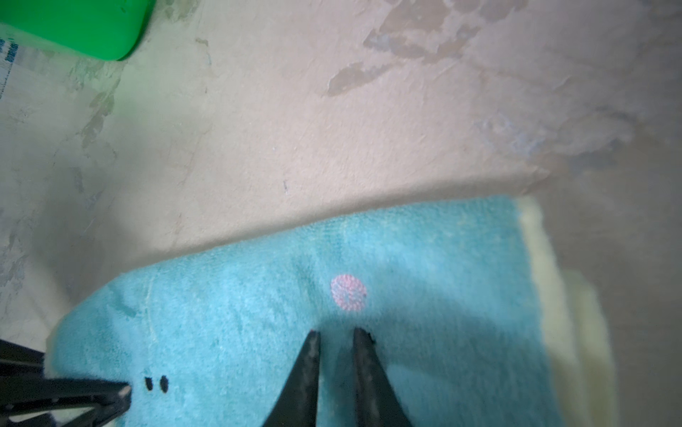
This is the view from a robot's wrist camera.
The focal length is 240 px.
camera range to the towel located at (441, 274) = 83 mm
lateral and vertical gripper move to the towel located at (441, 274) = right by 37 mm, up by 31 mm
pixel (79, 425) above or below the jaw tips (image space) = below
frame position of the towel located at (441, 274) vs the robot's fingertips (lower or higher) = higher
